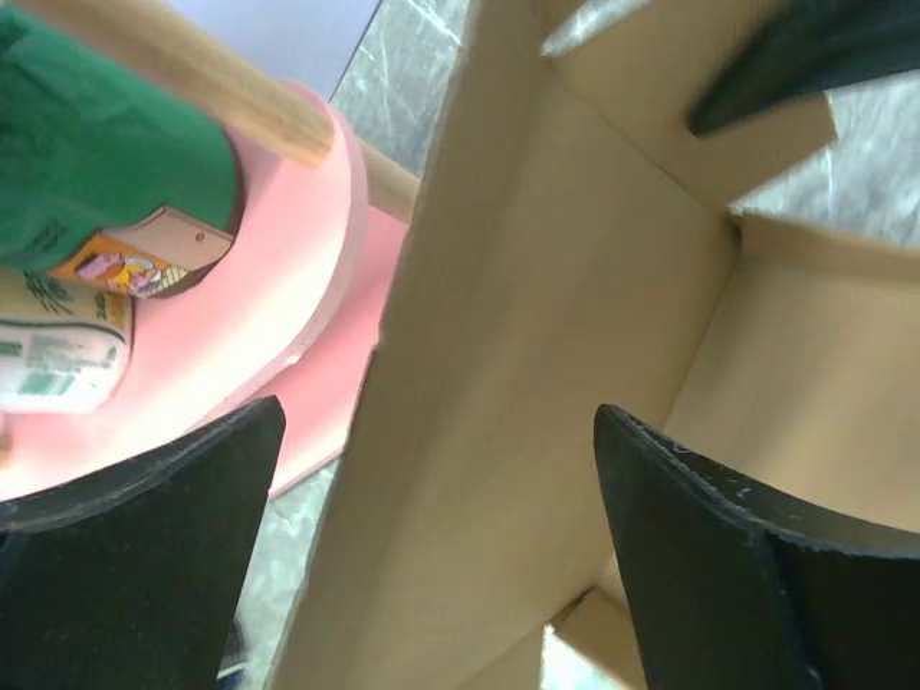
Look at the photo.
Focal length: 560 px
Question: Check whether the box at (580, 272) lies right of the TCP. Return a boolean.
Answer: true

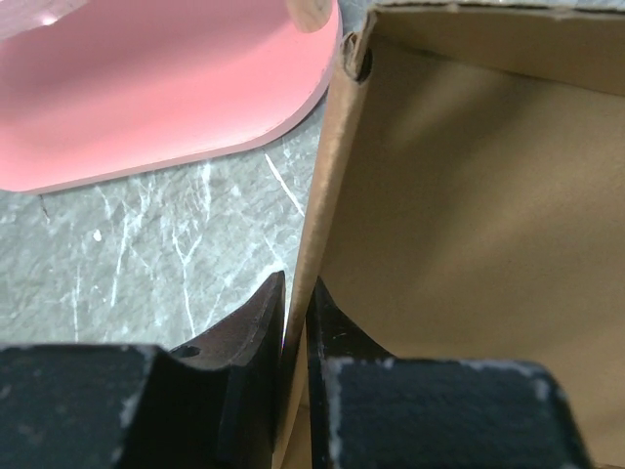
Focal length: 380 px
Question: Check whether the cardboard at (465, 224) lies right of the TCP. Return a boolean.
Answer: true

